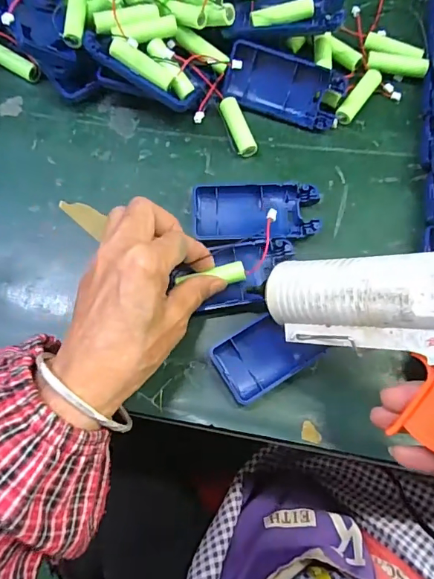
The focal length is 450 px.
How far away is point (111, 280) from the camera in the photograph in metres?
0.245

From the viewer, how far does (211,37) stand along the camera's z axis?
0.354m

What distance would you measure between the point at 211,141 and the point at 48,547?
295 mm

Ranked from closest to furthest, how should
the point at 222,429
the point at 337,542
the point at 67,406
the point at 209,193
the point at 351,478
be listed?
1. the point at 67,406
2. the point at 222,429
3. the point at 209,193
4. the point at 337,542
5. the point at 351,478

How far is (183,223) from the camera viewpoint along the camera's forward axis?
1.138ft

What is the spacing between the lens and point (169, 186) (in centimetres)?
35.5

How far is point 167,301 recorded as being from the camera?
26.5 cm

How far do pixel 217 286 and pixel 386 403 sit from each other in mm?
130

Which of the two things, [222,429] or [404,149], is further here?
[404,149]

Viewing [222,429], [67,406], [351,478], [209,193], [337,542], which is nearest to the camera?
[67,406]

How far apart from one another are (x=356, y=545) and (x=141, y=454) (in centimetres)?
26.7

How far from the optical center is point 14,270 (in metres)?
0.334

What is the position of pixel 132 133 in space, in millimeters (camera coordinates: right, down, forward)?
(-69, -127, 367)

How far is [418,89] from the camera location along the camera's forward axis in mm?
375

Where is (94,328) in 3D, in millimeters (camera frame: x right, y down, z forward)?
(-65, 21, 239)

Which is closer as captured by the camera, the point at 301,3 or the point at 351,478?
the point at 301,3

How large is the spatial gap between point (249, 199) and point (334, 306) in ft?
0.455

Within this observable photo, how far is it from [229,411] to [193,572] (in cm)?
21.7

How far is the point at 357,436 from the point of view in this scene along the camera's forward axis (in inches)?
11.81

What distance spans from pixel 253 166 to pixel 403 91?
0.146m

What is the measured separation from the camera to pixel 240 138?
35.2cm

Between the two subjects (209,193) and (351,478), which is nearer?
(209,193)

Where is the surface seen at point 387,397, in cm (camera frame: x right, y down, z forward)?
(9.3, 5.9, 24.6)
